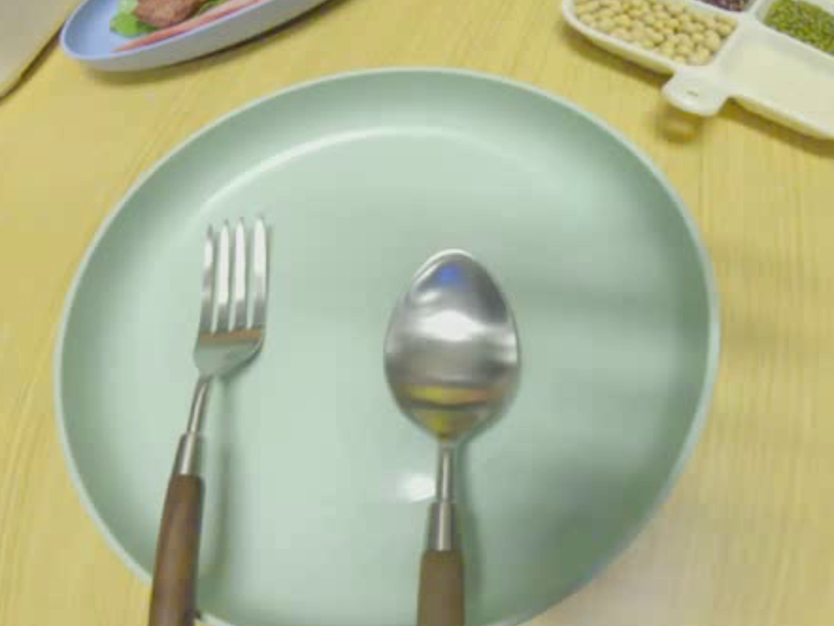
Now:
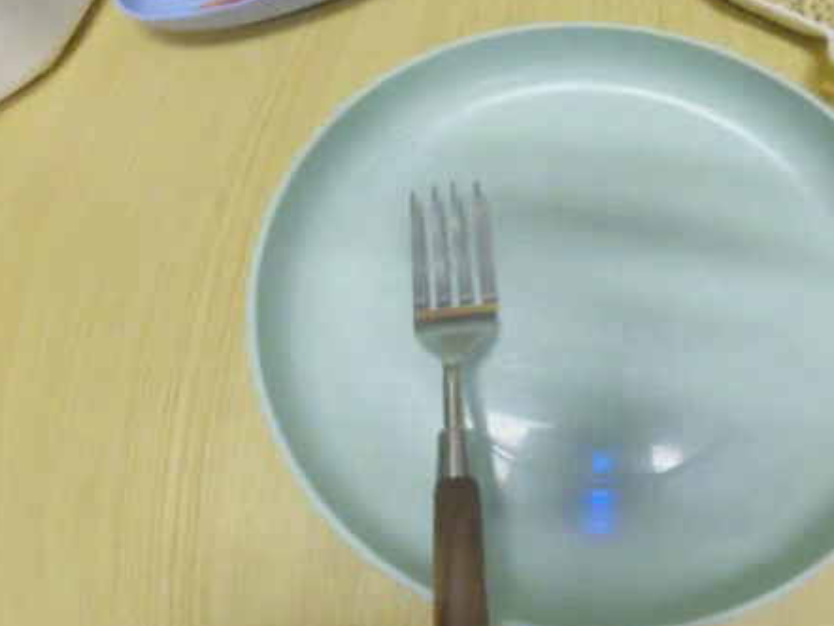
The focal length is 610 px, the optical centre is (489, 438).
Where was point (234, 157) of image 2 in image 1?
[115, 189]
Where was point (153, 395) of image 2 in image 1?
[13, 392]
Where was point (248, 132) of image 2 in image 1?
[131, 168]
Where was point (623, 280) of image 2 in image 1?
[393, 312]
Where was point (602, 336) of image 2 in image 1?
[363, 364]
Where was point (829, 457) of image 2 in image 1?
[580, 496]
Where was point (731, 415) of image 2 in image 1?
[478, 447]
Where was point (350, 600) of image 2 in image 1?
[128, 590]
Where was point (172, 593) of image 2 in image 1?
[3, 567]
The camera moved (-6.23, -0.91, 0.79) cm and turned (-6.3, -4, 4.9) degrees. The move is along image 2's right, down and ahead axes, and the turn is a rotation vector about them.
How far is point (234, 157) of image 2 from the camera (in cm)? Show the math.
In image 1: (115, 189)
Lens distortion: too large to triangulate
Estimated depth: about 19.8 cm
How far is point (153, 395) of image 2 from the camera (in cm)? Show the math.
In image 1: (13, 392)
Lens distortion: too large to triangulate
Estimated depth: about 19.3 cm
